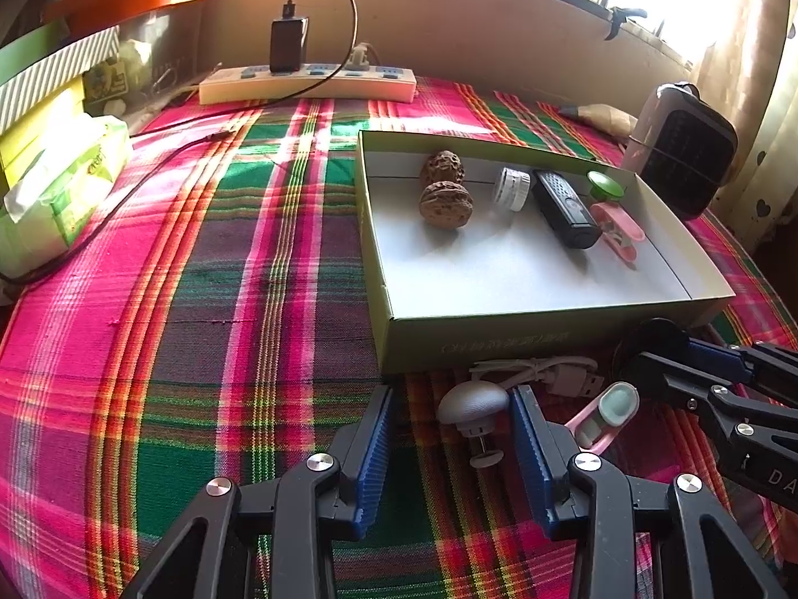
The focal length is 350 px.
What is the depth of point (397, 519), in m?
0.101
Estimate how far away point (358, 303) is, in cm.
15.3
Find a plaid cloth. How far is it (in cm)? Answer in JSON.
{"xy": [223, 289], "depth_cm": 13.9}
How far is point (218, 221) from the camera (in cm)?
16.4
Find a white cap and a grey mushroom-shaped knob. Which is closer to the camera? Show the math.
White cap: at (511, 188), depth ~ 21.0 cm
Grey mushroom-shaped knob: at (472, 407), depth ~ 11.3 cm
Compare the depths: 11.3 < 21.0
Closer to the camera: grey mushroom-shaped knob
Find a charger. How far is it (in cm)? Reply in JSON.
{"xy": [288, 45], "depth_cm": 26.9}
